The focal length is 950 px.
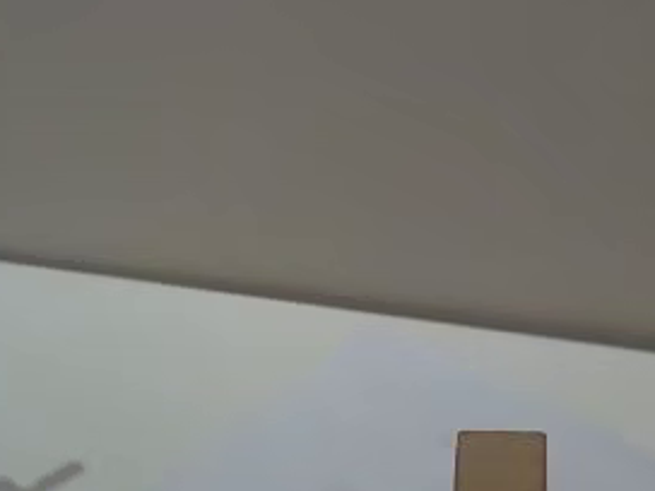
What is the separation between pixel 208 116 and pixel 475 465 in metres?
0.335

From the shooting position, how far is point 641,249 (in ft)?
1.333

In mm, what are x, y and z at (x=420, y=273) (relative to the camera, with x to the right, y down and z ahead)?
(47, 14, 478)

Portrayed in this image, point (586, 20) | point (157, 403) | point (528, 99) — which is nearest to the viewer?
point (586, 20)

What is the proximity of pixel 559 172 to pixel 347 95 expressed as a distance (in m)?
0.100

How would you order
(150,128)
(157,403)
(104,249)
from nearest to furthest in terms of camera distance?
(157,403) < (150,128) < (104,249)

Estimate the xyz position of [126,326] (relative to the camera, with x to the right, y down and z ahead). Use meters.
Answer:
(-0.107, 0.045, 0.531)

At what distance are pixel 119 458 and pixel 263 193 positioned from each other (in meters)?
0.148

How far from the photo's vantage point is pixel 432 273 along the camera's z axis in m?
0.474

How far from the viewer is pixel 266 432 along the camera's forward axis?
0.437m

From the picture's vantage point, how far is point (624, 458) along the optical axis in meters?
0.377

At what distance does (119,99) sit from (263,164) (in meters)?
0.081

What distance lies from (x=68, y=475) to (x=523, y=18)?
0.280 meters

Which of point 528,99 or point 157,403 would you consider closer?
point 528,99

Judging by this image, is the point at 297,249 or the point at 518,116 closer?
the point at 518,116

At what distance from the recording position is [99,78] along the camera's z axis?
497 millimetres

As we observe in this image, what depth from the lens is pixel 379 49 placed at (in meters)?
0.409

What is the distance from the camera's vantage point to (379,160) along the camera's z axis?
44.6cm

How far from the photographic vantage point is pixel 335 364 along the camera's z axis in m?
0.467

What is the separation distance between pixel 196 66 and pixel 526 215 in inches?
6.63

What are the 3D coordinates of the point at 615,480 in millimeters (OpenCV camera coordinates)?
(117, 96, 369)

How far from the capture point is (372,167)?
45.0 centimetres

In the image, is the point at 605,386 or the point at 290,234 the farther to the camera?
the point at 290,234
